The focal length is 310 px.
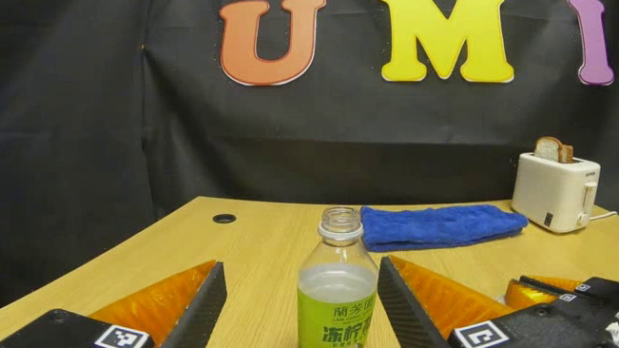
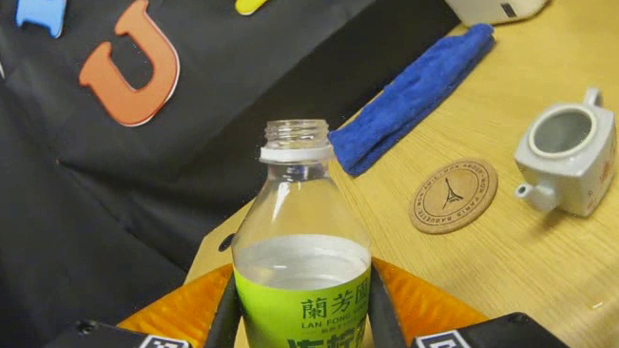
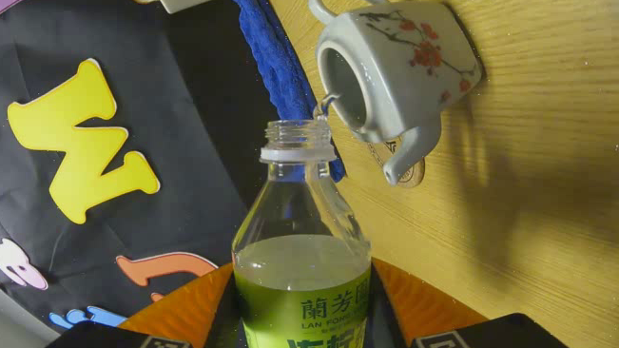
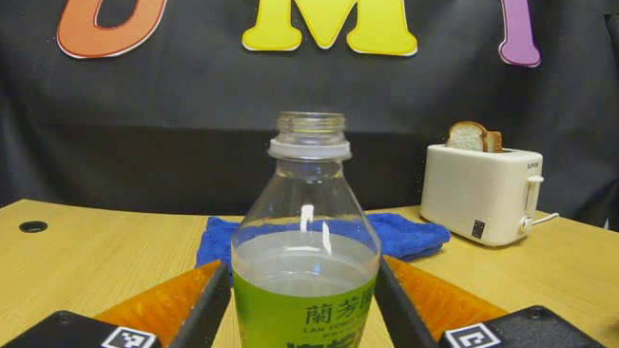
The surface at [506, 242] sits 360 mm from the camera.
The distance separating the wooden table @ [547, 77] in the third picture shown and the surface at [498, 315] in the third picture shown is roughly 217 mm.
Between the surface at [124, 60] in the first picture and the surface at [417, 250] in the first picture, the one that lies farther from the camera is the surface at [124, 60] in the first picture.
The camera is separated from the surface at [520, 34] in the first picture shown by 522 mm.
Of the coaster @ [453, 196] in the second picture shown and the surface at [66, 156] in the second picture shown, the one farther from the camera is the surface at [66, 156] in the second picture shown.
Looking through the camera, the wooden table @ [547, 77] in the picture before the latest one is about 85 mm away.
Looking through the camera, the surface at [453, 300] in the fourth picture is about 102 mm away.
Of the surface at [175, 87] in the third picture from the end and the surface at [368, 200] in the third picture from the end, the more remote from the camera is the surface at [175, 87] in the third picture from the end.
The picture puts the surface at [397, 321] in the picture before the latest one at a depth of 88 mm.
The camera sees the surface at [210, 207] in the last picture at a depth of 496 mm.
